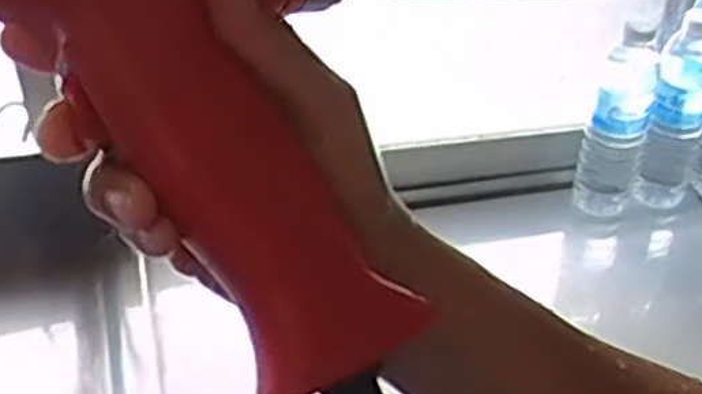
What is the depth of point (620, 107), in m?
0.933
